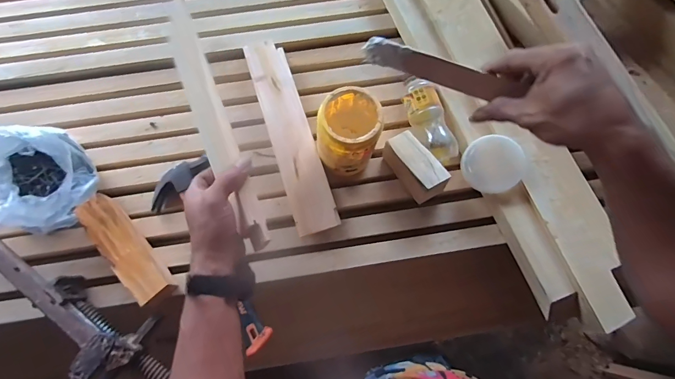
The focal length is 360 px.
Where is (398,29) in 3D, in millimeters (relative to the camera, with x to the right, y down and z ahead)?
(113, -303, 695)

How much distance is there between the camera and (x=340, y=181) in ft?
2.090

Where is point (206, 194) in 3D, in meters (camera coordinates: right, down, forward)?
(-0.141, 0.006, 0.382)

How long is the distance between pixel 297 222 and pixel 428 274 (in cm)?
30.0

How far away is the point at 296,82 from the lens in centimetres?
66.0

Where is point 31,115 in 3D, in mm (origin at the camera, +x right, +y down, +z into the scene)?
(-511, -123, 573)

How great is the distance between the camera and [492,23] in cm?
66.3

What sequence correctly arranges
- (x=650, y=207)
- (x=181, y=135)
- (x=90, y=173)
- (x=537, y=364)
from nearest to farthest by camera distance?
(x=650, y=207) < (x=90, y=173) < (x=181, y=135) < (x=537, y=364)

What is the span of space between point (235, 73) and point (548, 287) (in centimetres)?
61.5

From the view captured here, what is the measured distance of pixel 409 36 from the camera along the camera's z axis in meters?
0.662

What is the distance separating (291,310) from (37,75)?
65.6 cm

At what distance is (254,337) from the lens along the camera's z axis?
1.682ft

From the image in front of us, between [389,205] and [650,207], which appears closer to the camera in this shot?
[650,207]

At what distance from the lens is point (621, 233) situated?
1.264ft

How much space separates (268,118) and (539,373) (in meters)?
1.494

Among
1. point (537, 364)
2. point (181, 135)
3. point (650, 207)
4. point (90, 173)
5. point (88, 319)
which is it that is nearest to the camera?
point (650, 207)

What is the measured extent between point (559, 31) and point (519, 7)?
9.6 centimetres

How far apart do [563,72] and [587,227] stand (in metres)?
0.329

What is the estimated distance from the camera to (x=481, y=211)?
0.620 m

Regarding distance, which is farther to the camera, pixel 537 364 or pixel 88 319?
pixel 537 364

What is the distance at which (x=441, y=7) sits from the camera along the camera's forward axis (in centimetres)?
65.8

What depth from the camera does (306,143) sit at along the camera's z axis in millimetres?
608

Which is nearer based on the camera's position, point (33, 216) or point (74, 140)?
point (33, 216)
